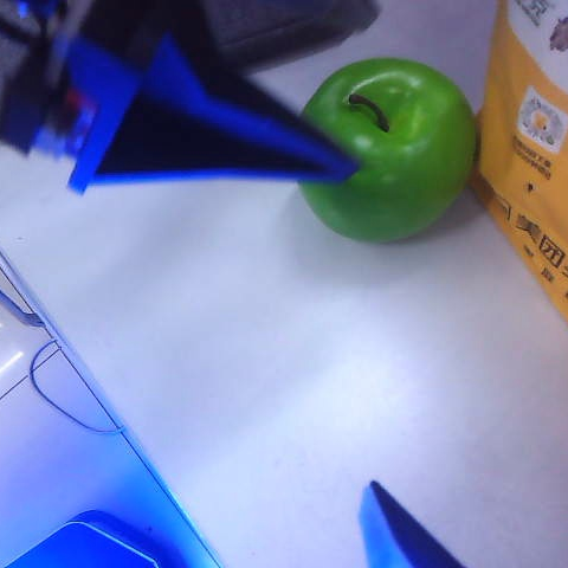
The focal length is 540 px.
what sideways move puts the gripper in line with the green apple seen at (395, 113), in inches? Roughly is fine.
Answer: Right: 3 in.
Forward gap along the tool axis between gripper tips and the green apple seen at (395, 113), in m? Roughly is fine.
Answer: 0.18 m.
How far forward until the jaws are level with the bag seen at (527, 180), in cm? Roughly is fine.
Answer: 14 cm.
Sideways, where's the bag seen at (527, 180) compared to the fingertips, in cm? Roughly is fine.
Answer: Right: 13 cm.
